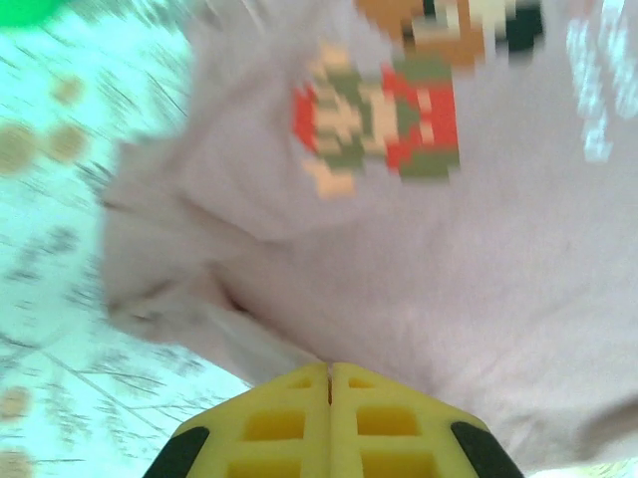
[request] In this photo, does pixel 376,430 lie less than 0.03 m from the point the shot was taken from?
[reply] no
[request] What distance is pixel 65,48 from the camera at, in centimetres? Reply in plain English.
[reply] In camera coordinates, pixel 65,48 has a depth of 26.7 cm.
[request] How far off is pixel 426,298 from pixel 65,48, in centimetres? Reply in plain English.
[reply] The segment joining pixel 65,48 and pixel 426,298 has a length of 29.3 cm.
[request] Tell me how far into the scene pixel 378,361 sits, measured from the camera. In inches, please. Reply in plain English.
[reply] Pixel 378,361 has a depth from the camera of 8.4 in.
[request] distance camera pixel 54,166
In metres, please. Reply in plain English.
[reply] Seen from the camera, pixel 54,166 lies at a depth of 0.253 m.
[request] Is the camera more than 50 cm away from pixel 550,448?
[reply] no
